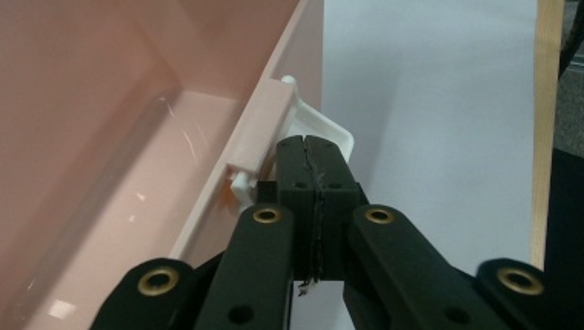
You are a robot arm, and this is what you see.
- the box at pixel [71, 140] distance from lens: 22 centimetres
- more distant: the point at [329, 66] or the point at [39, 249]: the point at [329, 66]
- the point at [8, 250] depth from viewpoint: 19 centimetres
